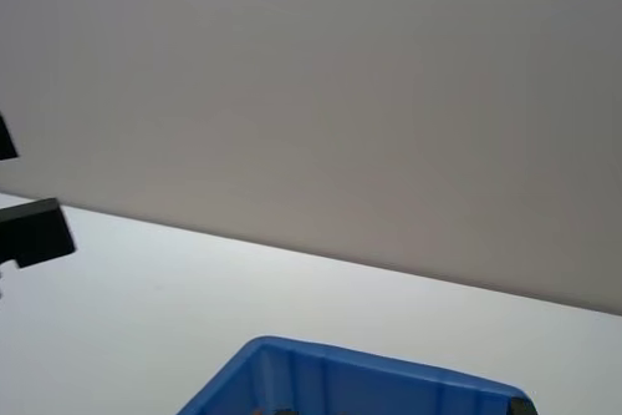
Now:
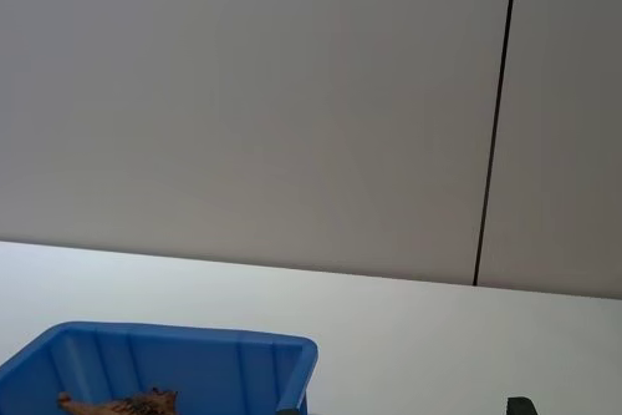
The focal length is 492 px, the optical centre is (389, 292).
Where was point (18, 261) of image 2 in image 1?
[196, 252]
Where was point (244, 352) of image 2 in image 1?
[445, 394]
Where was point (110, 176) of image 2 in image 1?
[285, 176]
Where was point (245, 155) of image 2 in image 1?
[424, 163]
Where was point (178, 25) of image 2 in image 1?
[374, 27]
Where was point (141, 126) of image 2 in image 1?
[322, 129]
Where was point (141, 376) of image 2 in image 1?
[329, 401]
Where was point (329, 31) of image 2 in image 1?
[538, 33]
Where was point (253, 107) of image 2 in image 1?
[440, 114]
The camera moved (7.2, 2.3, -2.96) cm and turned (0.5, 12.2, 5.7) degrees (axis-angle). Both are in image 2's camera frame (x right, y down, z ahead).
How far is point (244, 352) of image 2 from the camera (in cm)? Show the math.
In image 1: (445, 394)
Lens distortion: small
Corrected for the turn = (445, 394) rotated by (-0.5, -12.2, -5.7) degrees = (350, 397)
Shift in x = 350 - 244 = 106 px
Pixels from centre = 350 - 389 = -39 px
Depth = (focal length * move right - pixels from centre * move ahead) / shift = (492 * 7.2 - (-39) * (-2.96)) / 106 = (3542.4 - 115.44) / 106 = 3426.96 / 106 = 32.3 cm
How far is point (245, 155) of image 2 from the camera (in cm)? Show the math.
In image 1: (424, 163)
Lens distortion: small
Corrected for the turn = (424, 163) rotated by (-0.5, -12.2, -5.7) degrees = (306, 169)
Shift in x = 306 - 245 = 61 px
Pixels from centre = 306 - 389 = -83 px
Depth = (focal length * move right - pixels from centre * move ahead) / shift = (492 * 7.2 - (-83) * (-2.96)) / 61 = (3542.4 - 245.68) / 61 = 3296.72 / 61 = 54.0 cm
